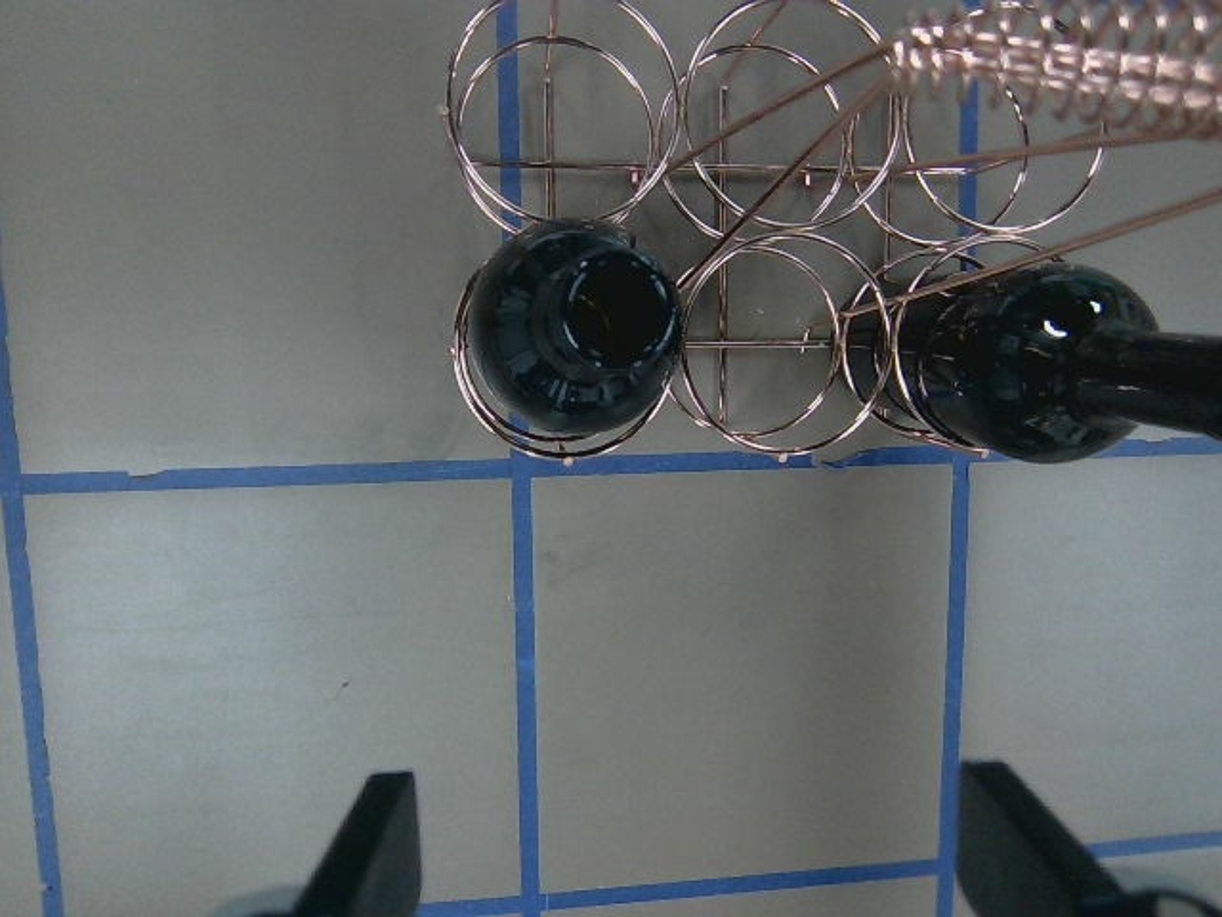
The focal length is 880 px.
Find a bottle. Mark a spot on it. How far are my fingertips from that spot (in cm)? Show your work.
Where the fingertips would meet: pixel (681, 785), depth ~ 16.0 cm
Bottle: pixel (575, 323), depth ~ 19.4 cm
Ahead = object depth - fingertip depth = 19.4 - 16.0 = 3.4 cm
Right of the fingertips ~ -2.1 cm
Down from the fingertips ~ -8.9 cm
Straight-line distance = sqrt(ahead**2 + right**2 + down**2) = sqrt(3.4**2 + (-2.1)**2 + (-8.9)**2) = 9.8 cm
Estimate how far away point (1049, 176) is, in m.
0.467
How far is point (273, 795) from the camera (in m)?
0.456
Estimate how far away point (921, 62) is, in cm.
13.9
